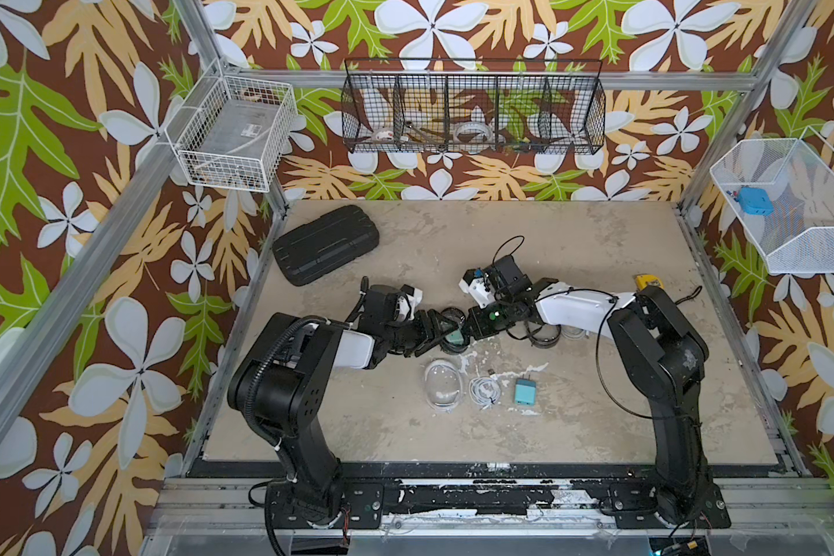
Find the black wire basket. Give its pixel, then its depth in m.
(399, 106), 0.985 m
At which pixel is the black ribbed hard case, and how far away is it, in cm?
(345, 233), 108.0 cm
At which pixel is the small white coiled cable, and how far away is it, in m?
(486, 391), 0.891 m
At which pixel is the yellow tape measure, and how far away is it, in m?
(644, 280), 1.049 m
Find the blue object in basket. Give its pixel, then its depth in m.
(752, 200), 0.872 m
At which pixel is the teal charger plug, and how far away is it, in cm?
(525, 391), 87.3 cm
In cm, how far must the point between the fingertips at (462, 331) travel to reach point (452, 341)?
4.2
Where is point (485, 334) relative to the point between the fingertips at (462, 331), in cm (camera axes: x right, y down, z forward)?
4.6, -1.3, -9.7
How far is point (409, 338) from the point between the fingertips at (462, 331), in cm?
15.3
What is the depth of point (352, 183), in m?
1.222
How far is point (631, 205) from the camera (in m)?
1.249
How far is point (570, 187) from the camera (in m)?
1.233
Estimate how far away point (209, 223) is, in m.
0.935
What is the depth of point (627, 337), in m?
0.535
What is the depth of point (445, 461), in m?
0.818
